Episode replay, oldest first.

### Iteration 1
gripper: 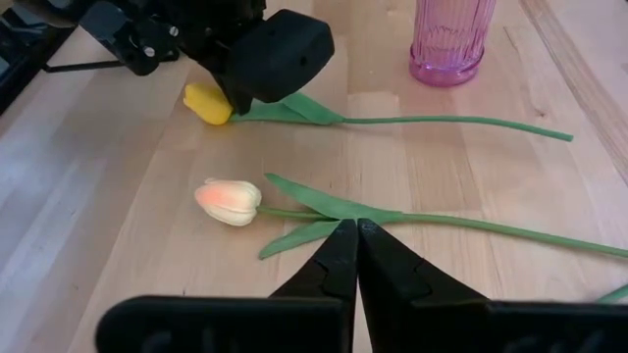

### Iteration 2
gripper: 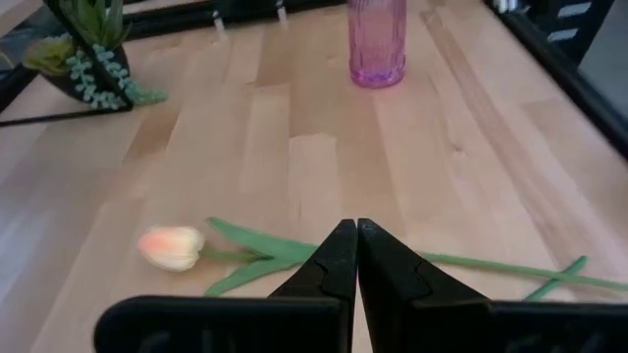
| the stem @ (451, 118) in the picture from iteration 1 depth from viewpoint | 270 millimetres |
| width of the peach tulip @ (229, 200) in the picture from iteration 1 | 32 millimetres |
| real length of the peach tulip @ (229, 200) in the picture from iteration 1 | 48 millimetres |
